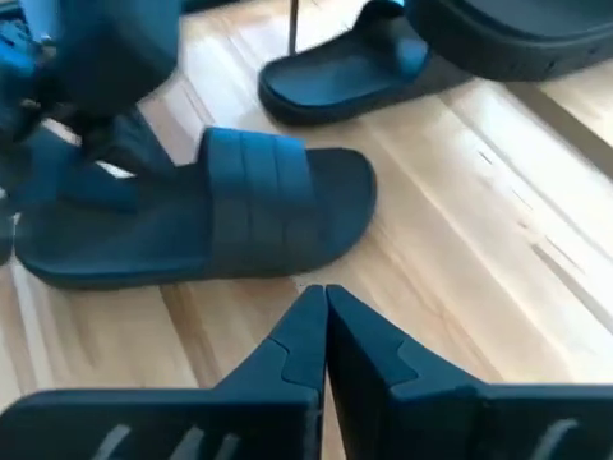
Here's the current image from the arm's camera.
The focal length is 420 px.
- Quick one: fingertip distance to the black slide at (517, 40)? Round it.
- 14 cm.
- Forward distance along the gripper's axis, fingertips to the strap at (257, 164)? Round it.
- 18 cm.
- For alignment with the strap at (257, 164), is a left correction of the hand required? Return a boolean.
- True
